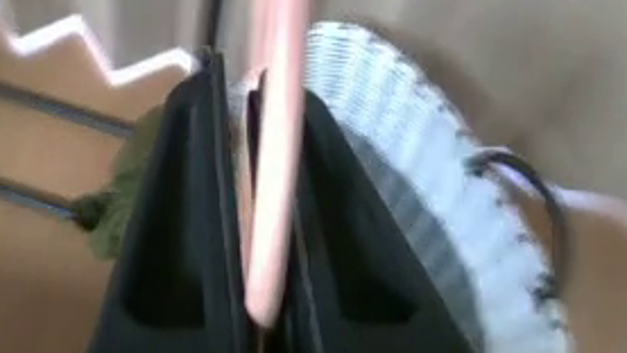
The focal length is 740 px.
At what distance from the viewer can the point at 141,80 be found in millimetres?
1178

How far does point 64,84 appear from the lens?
1146 millimetres

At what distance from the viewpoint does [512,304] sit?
2.463 ft

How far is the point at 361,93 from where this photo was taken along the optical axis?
0.852 m

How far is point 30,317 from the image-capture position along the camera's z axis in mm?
1034

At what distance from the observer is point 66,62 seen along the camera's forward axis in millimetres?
1159

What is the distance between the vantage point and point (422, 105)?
78.1 centimetres

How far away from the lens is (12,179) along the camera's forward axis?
3.557 feet

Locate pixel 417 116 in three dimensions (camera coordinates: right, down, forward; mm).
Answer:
(105, -63, 793)

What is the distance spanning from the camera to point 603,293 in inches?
47.94

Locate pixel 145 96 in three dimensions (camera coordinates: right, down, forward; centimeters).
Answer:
(-27.4, -13.1, 117.1)
